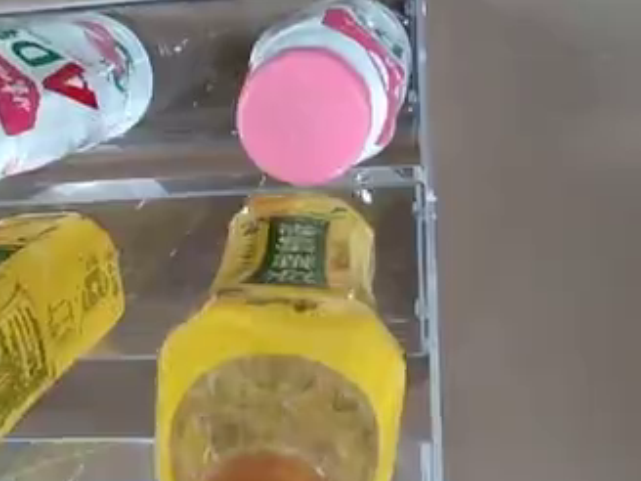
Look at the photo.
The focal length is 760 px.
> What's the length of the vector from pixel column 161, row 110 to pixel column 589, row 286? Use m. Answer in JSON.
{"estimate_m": 0.26}
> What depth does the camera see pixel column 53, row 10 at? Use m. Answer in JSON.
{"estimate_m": 0.41}
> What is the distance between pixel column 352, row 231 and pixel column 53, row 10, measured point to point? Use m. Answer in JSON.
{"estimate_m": 0.24}
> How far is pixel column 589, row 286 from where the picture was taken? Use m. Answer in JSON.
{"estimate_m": 0.44}
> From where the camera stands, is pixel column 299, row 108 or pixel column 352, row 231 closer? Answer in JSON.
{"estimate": "pixel column 299, row 108"}
